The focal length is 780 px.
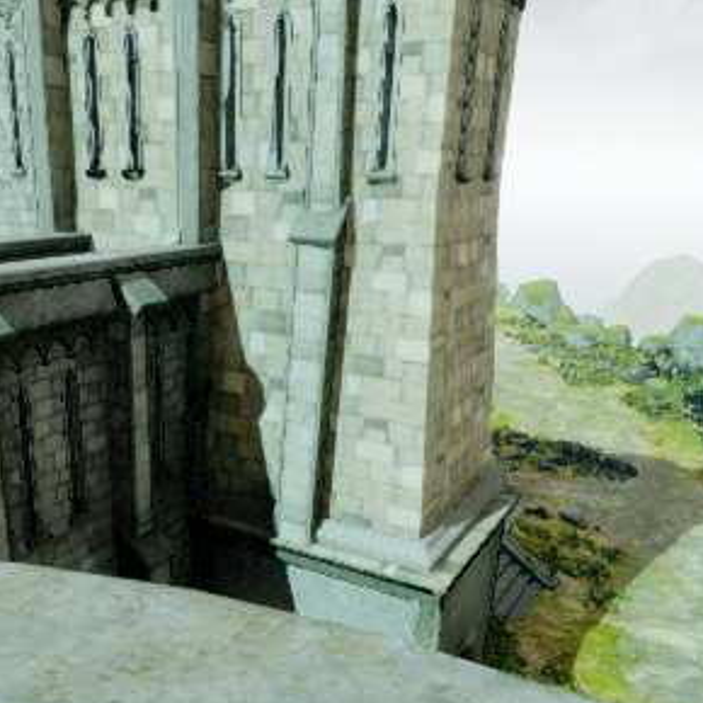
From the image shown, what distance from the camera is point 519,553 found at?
24154mm

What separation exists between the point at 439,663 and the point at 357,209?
38.0ft

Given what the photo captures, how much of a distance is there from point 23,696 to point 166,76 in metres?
14.1

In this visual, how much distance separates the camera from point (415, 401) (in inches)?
525

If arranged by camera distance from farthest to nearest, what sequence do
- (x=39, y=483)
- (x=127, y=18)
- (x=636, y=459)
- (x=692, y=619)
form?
(x=636, y=459)
(x=692, y=619)
(x=127, y=18)
(x=39, y=483)

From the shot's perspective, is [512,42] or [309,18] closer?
[309,18]

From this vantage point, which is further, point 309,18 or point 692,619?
point 692,619

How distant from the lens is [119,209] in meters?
15.5

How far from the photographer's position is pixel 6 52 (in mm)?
16035

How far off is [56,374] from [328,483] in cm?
533

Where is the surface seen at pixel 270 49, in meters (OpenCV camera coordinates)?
(-1.46, -4.89, 13.60)

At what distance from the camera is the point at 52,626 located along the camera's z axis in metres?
2.32

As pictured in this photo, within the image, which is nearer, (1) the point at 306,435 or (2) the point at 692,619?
(1) the point at 306,435

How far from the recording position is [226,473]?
1509 centimetres

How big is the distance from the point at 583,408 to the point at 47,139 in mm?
31394

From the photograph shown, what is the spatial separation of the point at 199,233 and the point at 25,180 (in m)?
5.06

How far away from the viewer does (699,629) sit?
72.0ft

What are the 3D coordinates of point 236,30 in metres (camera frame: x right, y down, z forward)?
(-2.06, -5.33, 13.84)

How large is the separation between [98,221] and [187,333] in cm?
339

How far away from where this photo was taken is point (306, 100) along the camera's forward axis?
13.5 m

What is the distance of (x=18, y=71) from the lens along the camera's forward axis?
52.4 ft

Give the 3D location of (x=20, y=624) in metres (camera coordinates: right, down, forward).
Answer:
(-1.08, 0.89, 2.31)

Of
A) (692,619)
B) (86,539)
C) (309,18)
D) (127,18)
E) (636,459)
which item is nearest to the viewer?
(86,539)
